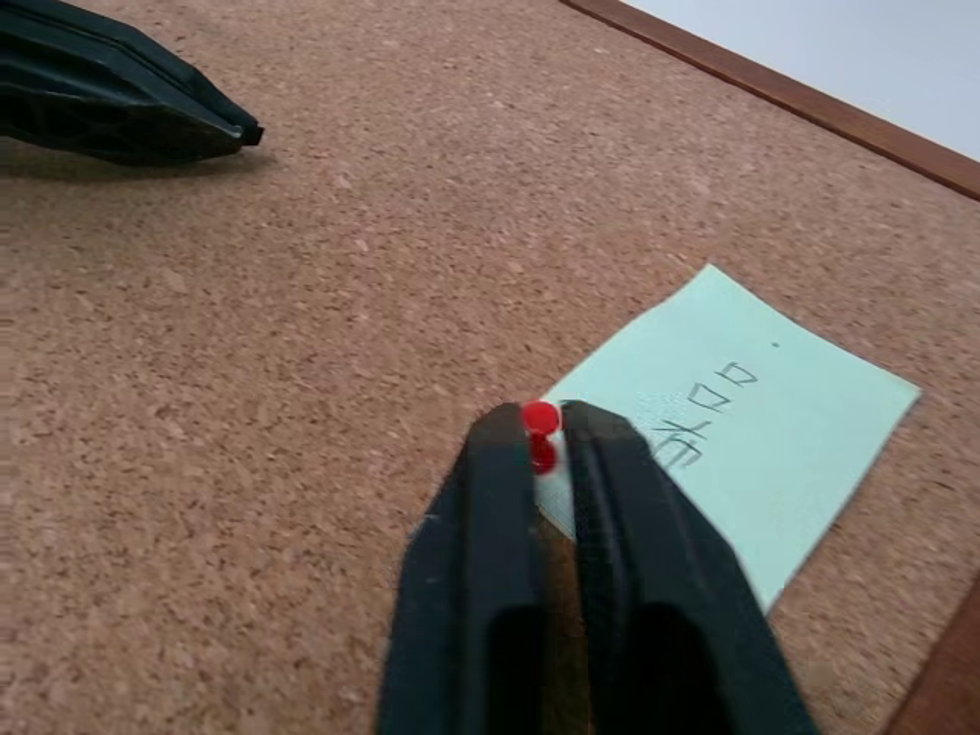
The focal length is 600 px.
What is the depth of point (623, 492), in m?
0.072
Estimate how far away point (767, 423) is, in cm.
11.5
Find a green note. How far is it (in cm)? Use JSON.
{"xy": [743, 444], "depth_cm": 11.1}
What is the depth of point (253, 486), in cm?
10.0
